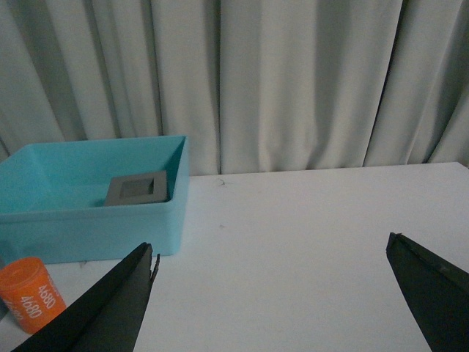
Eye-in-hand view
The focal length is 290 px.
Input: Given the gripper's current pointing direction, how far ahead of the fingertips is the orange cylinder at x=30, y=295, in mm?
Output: Approx. 132 mm
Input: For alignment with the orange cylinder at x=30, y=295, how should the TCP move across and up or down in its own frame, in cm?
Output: 23.0 cm left and 19.6 cm down
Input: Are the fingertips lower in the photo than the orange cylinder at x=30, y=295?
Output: No
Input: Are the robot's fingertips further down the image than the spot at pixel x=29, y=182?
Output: Yes
